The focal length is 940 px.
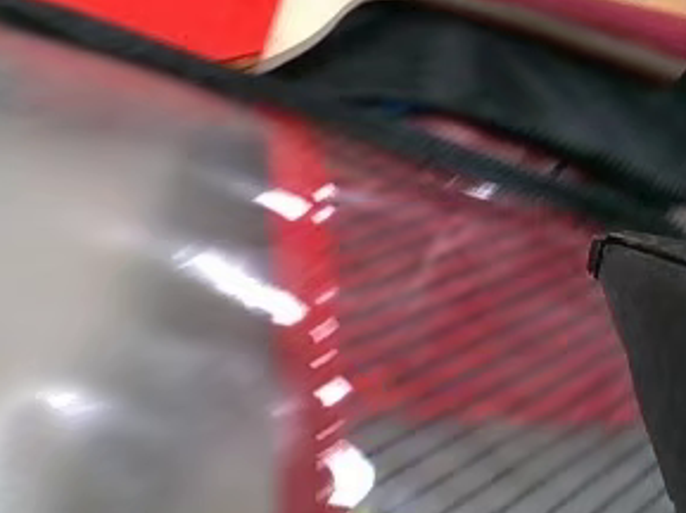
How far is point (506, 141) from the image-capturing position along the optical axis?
20.9 cm

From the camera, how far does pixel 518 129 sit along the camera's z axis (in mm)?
213

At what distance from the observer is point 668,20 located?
229 mm

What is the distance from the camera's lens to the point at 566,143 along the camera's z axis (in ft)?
0.702

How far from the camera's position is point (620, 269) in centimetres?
10.7

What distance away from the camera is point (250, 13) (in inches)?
8.05

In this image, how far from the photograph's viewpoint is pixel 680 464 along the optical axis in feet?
0.313
